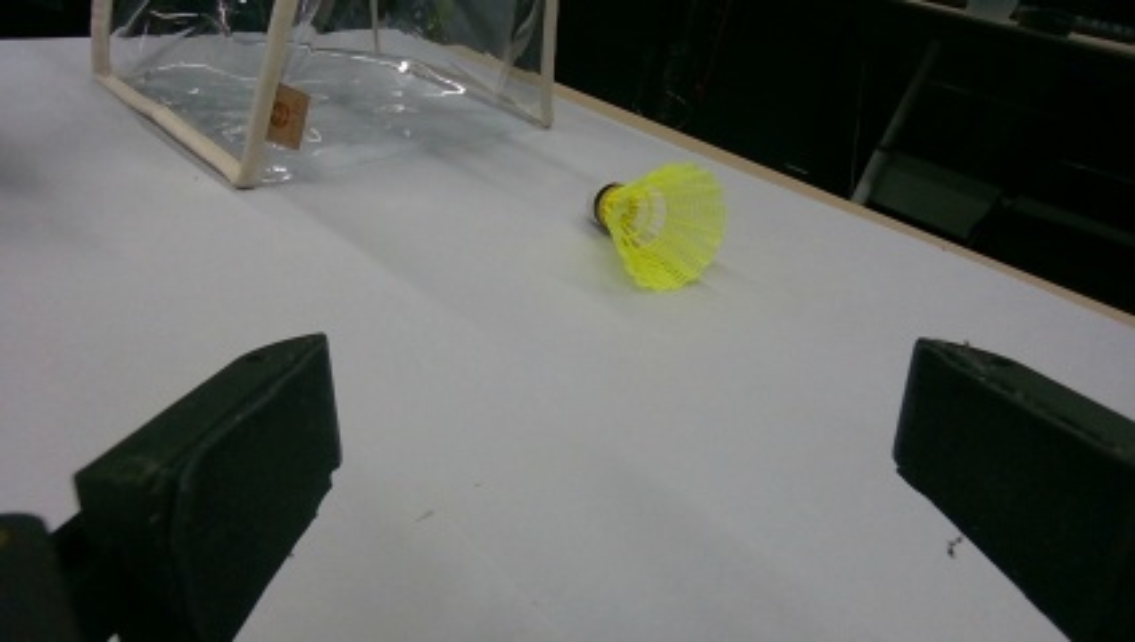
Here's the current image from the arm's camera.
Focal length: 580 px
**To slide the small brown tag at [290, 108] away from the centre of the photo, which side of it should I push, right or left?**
right

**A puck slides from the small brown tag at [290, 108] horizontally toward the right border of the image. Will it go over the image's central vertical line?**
yes

